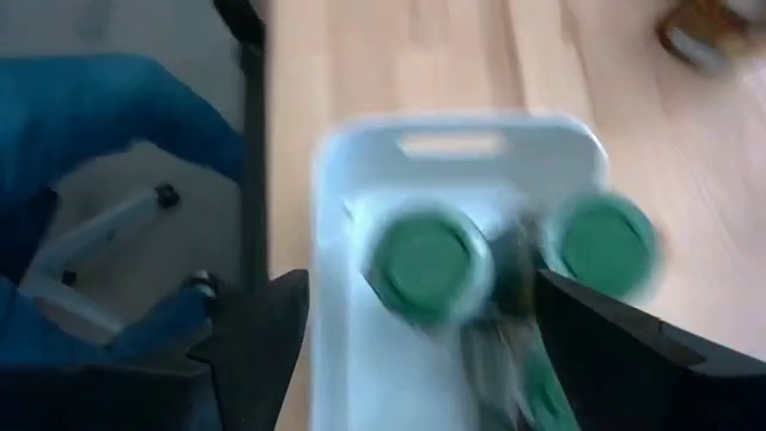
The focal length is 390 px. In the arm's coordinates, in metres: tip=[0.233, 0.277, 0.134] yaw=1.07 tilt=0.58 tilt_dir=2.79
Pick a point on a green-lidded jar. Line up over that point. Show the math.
Green-lidded jar: pixel (429, 268)
Spot straight below the gripper: (422, 286)
Offset right in the picture ~ 0.002 m
Offset up in the picture ~ 0.007 m
Picture right, in the arm's axes = (cos(yaw), sin(yaw)) = (cos(1.07), sin(1.07)) = (0.480, 0.877)
Picture up, in the arm's axes = (-sin(yaw), cos(yaw)) = (-0.877, 0.480)
Move = offset right * picture right + offset up * picture up = 0.002 * (0.480, 0.877) + 0.007 * (-0.877, 0.480) = (-0.005, 0.005) m
New position = tip + move = (0.233, 0.277) + (-0.005, 0.005) = (0.228, 0.282) m
Distance to move = sqrt((-0.005)**2 + 0.005**2) = 0.007 m
Already lined up (within 0.02 m)? 0.007 < 0.02, so yes
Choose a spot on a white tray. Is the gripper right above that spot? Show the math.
White tray: pixel (389, 387)
Spot straight below the gripper: (422, 286)
Offset right in the picture ~ -0.022 m
Offset up in the picture ~ -0.056 m
Picture right, in the arm's axes = (cos(yaw), sin(yaw)) = (cos(1.07), sin(1.07)) = (0.480, 0.877)
Picture up, in the arm's axes = (-sin(yaw), cos(yaw)) = (-0.877, 0.480)
Move = offset right * picture right + offset up * picture up = -0.022 * (0.480, 0.877) + (-0.056) * (-0.877, 0.480) = (0.039, -0.046) m
New position = tip + move = (0.233, 0.277) + (0.039, -0.046) = (0.272, 0.231) m
Distance to move = sqrt(0.039**2 + (-0.046)**2) = 0.060 m
Lined up (within 0.02 m)? 0.060 >= 0.02, so no
